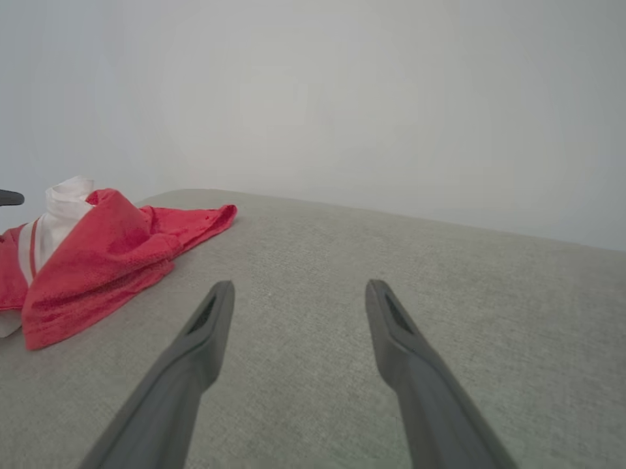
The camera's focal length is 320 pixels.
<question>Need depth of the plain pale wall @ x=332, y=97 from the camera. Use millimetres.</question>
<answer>469</answer>
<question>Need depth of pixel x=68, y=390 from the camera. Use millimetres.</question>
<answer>190</answer>
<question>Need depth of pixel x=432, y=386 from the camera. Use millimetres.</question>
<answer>71</answer>
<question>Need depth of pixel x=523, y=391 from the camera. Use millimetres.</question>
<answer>163</answer>
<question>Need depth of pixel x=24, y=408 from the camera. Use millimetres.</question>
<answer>185</answer>
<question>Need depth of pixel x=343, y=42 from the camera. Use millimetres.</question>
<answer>418</answer>
